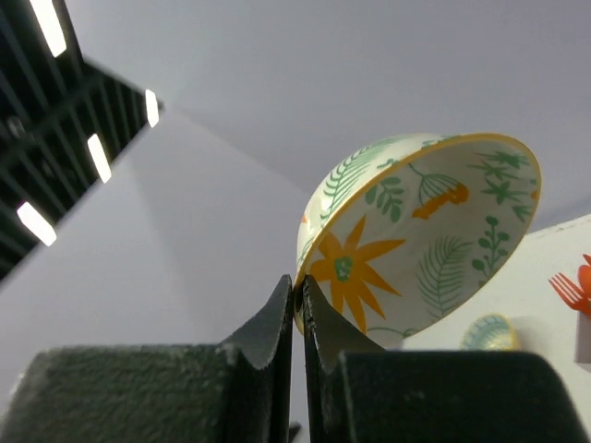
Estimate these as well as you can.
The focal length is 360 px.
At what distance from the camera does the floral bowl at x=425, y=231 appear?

About 191 millimetres

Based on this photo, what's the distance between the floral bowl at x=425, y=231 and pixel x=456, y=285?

About 35 millimetres

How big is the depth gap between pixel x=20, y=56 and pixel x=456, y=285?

About 1857 millimetres

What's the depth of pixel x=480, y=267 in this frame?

About 190 millimetres

